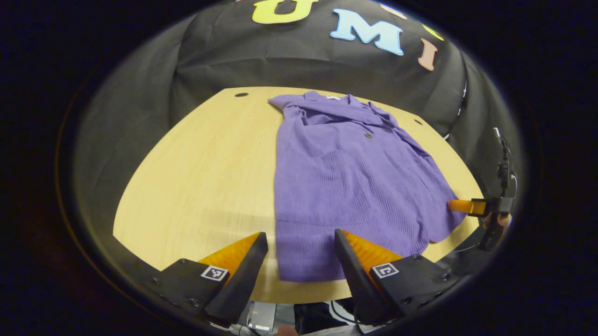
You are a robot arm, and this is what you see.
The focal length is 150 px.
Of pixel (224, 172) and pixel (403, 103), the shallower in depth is pixel (224, 172).
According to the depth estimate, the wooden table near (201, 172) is 22.1 cm from the camera.
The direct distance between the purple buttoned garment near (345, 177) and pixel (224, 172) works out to 19.8 cm.
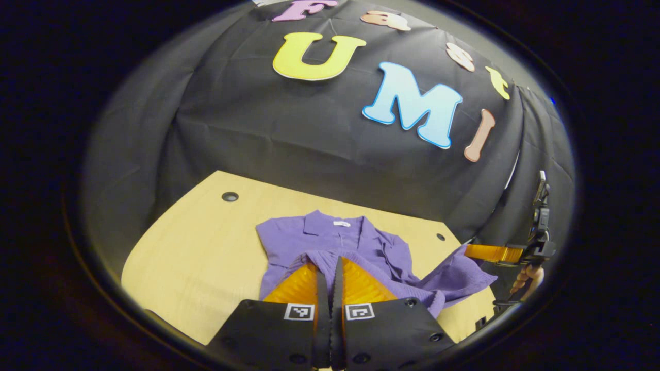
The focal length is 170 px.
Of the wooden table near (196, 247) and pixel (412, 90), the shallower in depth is the wooden table near (196, 247).
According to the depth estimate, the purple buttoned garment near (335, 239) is 44.8 cm from the camera.
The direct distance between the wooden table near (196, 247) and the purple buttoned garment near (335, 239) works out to 37.5 cm.
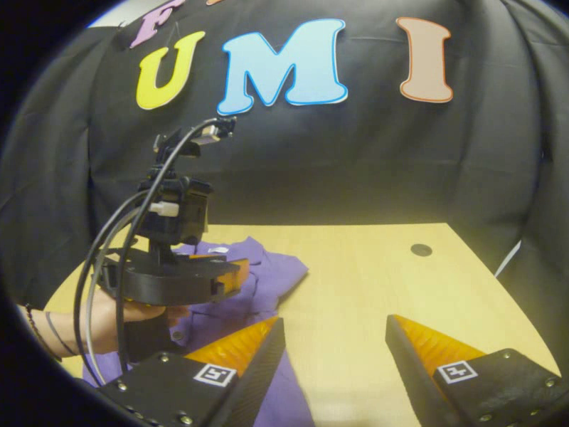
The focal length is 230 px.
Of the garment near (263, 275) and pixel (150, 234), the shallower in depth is pixel (150, 234).
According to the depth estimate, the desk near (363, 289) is 35.5 cm from the camera.
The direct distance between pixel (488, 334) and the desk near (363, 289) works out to 23.6 cm.
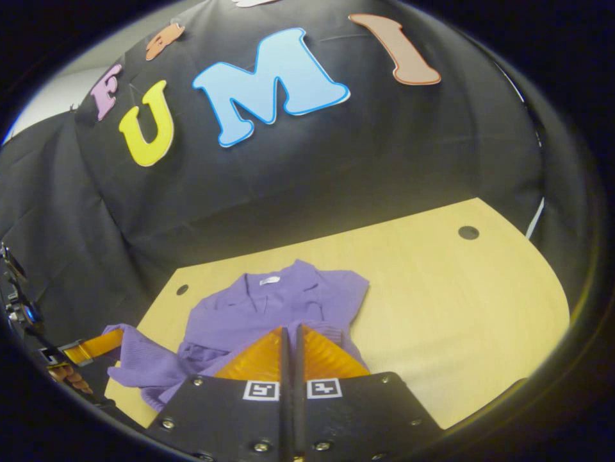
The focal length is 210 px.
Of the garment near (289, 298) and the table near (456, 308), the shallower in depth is the table.
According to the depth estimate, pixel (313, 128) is 40.7 cm from the camera.
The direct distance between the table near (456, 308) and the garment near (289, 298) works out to 30.4 cm.
